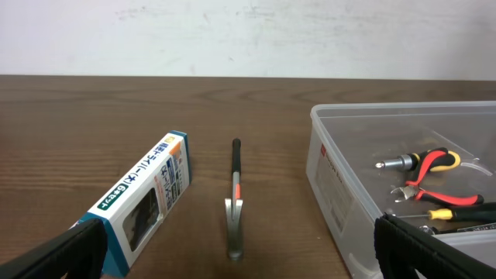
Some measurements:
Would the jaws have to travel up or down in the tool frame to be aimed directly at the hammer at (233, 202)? down
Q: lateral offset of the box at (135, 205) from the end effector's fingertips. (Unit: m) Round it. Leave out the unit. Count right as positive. -0.10
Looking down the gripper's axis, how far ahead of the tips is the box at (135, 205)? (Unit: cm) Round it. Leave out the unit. 10
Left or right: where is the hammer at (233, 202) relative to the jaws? left
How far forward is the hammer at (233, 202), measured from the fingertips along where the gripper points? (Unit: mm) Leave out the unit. 116
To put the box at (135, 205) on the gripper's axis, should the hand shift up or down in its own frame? down
